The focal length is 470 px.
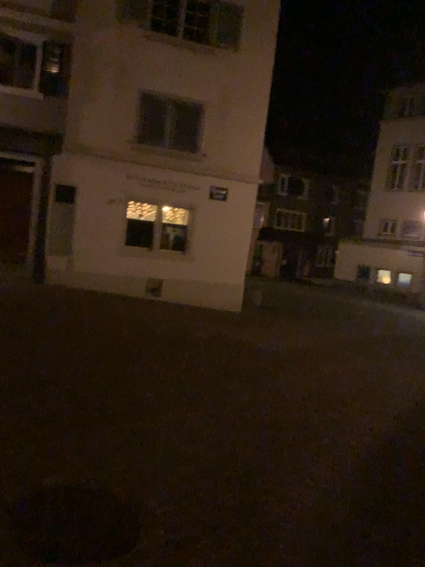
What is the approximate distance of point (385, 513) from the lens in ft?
11.2

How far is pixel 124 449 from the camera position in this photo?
3.60 metres

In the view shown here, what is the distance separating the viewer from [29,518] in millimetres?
2586

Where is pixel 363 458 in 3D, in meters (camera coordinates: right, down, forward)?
(1.40, 1.67, 4.37)

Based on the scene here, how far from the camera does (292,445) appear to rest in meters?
4.36

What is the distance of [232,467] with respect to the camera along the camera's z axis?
369 cm

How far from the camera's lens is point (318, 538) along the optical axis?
299 centimetres

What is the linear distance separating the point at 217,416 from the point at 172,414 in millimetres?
464

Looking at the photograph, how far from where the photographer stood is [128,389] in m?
4.88

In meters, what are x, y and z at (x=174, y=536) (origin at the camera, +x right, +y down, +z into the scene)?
(-0.21, 1.48, 2.70)

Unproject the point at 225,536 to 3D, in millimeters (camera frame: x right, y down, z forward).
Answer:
(83, 1525, 2791)

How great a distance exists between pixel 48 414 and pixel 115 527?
1.55m

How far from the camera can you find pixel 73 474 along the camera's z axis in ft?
10.2

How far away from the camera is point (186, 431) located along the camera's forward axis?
13.7ft
